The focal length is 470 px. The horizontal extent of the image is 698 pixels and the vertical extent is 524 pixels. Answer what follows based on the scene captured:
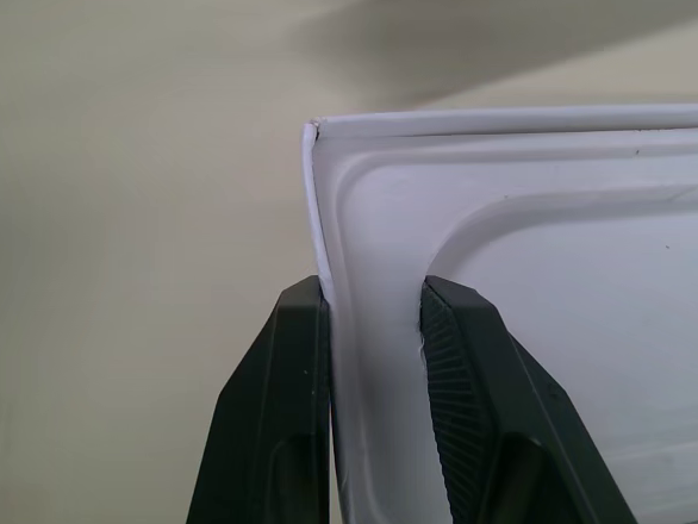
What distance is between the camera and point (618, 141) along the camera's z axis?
0.122 m

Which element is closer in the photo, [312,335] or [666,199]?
[312,335]

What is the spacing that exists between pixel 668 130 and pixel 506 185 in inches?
2.04

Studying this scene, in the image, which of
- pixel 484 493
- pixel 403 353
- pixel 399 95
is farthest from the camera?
pixel 399 95

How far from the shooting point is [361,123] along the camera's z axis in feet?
0.348

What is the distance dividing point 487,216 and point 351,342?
45mm

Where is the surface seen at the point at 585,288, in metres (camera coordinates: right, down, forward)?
(0.055, 0.006, 0.111)

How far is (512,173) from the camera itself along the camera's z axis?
114mm

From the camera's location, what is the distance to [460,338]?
0.072m

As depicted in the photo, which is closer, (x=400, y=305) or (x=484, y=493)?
(x=484, y=493)

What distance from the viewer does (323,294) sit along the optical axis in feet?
0.272

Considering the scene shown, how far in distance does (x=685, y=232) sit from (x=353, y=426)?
9.8cm

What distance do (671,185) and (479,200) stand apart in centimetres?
5.4

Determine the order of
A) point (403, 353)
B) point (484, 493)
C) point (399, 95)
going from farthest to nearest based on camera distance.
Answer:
1. point (399, 95)
2. point (403, 353)
3. point (484, 493)

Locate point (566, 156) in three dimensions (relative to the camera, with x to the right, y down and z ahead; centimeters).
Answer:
(5.4, -2.6, 11.8)

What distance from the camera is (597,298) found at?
111 millimetres

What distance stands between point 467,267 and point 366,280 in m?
0.026

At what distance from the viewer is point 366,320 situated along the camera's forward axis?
9.4 cm

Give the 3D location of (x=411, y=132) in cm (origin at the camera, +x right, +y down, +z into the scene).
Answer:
(1.5, -3.0, 11.0)

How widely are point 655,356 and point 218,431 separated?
99mm

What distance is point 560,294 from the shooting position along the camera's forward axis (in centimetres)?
11.0

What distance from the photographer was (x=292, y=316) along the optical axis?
0.076m

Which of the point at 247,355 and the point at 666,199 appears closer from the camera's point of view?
the point at 247,355
